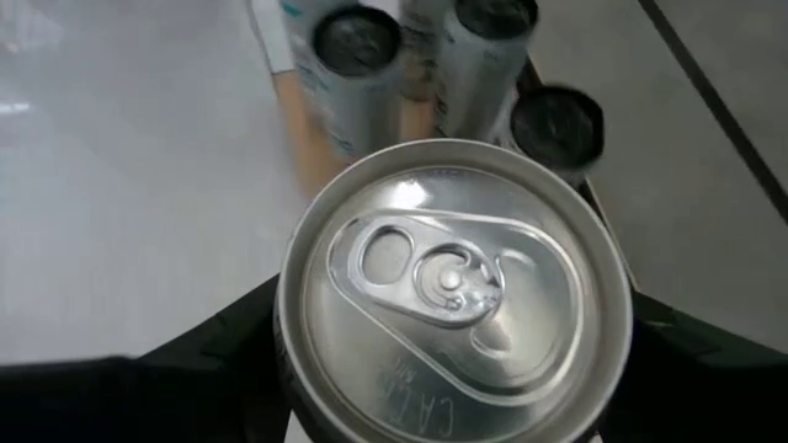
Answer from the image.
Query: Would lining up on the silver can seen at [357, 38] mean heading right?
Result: no
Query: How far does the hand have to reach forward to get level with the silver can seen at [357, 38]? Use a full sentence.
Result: The remaining forward travel before the fingers are even with the silver can seen at [357, 38] is 6.8 inches.
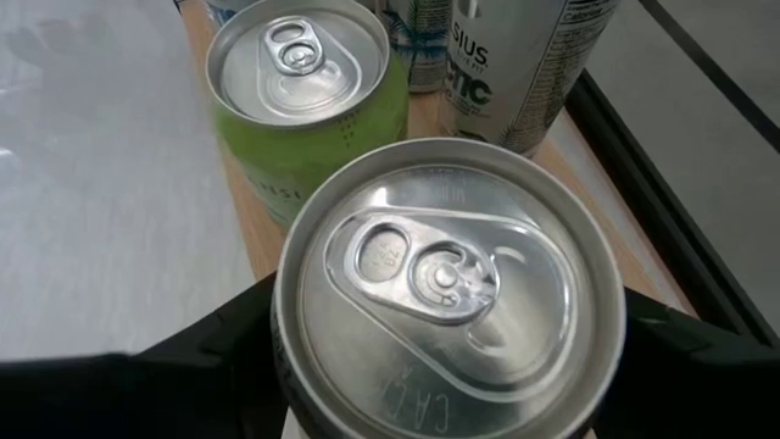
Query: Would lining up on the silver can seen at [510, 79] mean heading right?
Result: yes
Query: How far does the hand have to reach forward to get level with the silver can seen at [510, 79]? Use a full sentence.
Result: The remaining forward travel before the fingers are even with the silver can seen at [510, 79] is 2.7 inches.
